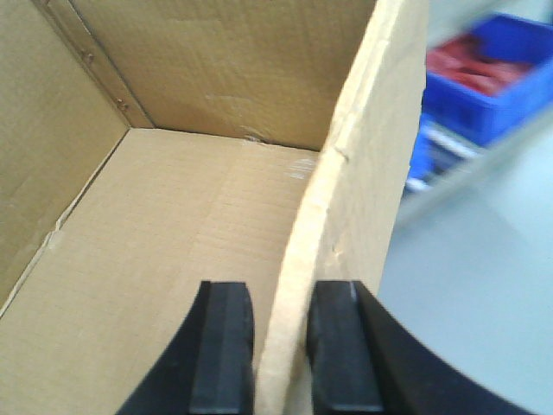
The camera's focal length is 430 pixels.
The spot at pixel (44, 235) is how far from the camera? In centimetres, please. Number only. 36.5
How much distance lies between the spot at pixel (56, 126) and the spot at pixel (75, 284), point to point? In centimetres, please. Number only. 13.5
What's the distance from my viewpoint to the spot at pixel (75, 284)? In centimetres, please. Number only. 33.5
How far does the spot at pixel (56, 126) lie from the point of view of this shot? In centimetres, please. Number only. 36.8
Using depth, how far is the spot at pixel (44, 235) from the spot at pixel (154, 105)? In centimetres, please. Number only. 14.7
How far does the camera sit from the spot at pixel (293, 206)? In centimetres, please. Number only. 34.2
Please tell me the depth of the spot at pixel (189, 132) as seen from the camera. In centimetres, please. Number only. 40.2
